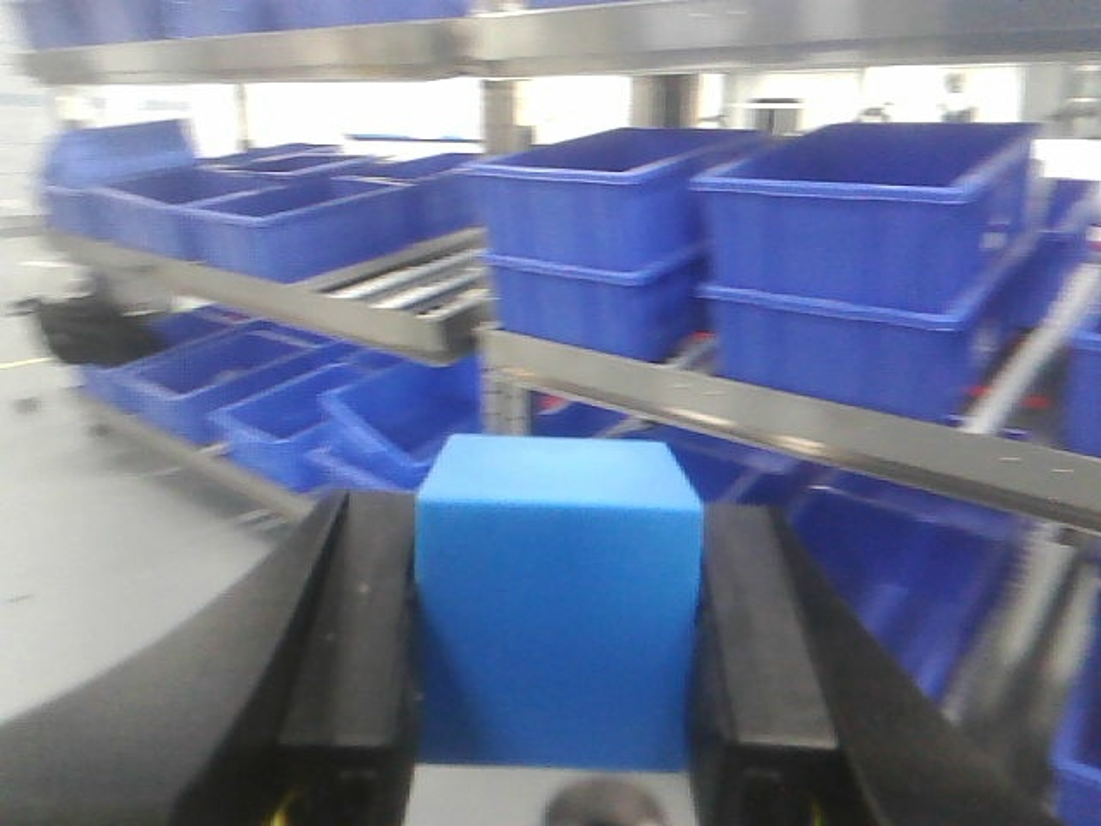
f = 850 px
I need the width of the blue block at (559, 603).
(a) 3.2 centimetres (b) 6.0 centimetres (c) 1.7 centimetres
(a)
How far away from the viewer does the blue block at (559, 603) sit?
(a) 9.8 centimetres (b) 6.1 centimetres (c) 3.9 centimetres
(a)
